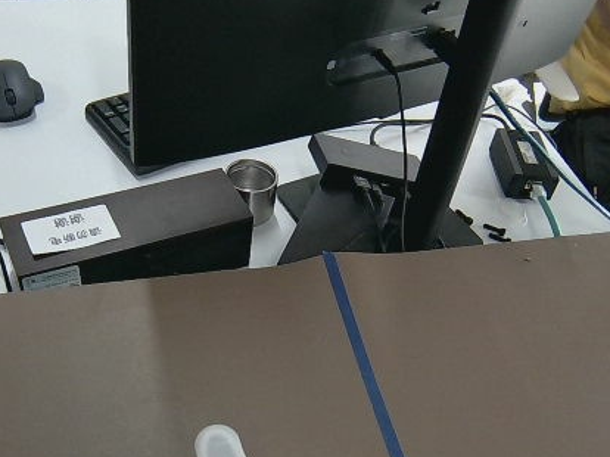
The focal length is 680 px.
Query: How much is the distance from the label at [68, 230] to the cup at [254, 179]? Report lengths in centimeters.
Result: It's about 21.3 cm.
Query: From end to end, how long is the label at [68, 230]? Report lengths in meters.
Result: I make the label at [68, 230] about 0.080 m.
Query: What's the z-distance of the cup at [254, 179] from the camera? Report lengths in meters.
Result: Maybe 0.735 m.
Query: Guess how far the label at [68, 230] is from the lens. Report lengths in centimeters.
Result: About 62.9 cm.
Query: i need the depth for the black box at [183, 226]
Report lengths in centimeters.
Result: The depth is 64.4 cm.
